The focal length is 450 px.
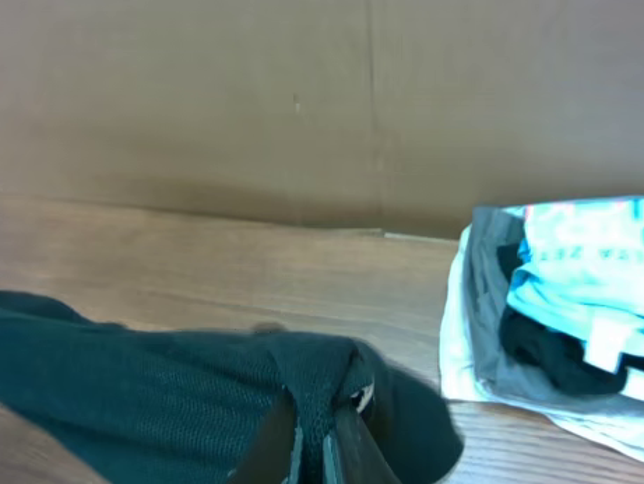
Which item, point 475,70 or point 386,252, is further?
point 386,252

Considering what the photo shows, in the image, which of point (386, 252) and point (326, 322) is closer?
point (326, 322)

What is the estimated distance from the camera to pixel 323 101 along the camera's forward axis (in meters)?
0.570

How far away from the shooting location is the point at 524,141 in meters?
0.562

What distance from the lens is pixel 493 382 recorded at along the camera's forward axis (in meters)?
0.523

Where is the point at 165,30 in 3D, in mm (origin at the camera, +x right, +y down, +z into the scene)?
(-184, -248, 525)

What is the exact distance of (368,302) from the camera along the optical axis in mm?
677

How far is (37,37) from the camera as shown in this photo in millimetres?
570

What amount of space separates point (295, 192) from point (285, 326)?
211 millimetres

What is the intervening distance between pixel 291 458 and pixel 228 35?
0.535 meters

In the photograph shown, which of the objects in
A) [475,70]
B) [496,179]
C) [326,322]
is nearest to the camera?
[475,70]

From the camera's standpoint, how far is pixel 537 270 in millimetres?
496

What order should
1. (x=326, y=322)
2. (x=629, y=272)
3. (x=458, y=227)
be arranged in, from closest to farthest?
1. (x=629, y=272)
2. (x=326, y=322)
3. (x=458, y=227)

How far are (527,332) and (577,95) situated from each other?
26.3cm

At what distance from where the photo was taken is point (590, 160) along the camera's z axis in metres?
0.562

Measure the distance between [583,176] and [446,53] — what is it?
255 millimetres

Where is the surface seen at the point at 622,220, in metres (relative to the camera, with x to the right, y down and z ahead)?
(0.333, -0.024, 0.506)

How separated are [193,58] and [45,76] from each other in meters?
0.245

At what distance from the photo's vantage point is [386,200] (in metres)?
0.707

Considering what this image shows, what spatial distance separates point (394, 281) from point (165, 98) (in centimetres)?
42.1

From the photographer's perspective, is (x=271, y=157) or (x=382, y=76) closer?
(x=382, y=76)

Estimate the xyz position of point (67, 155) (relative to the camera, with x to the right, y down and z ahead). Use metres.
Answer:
(-0.443, -0.149, 0.774)

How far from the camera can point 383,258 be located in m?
0.719
